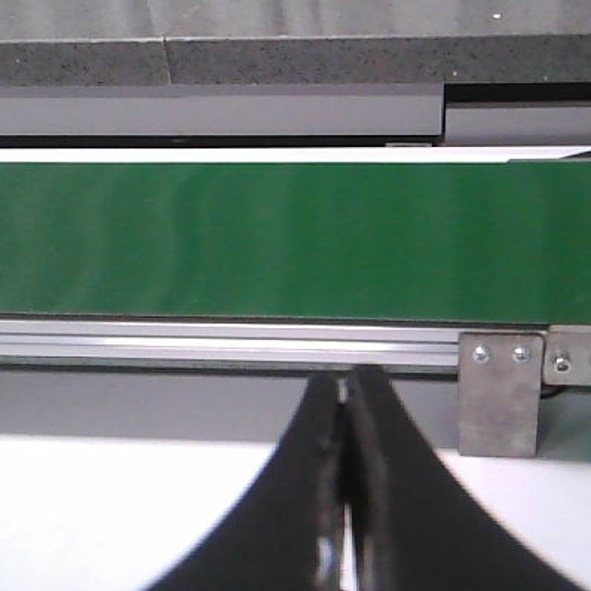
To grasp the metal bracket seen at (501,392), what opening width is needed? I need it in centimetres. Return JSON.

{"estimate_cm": 3.4}

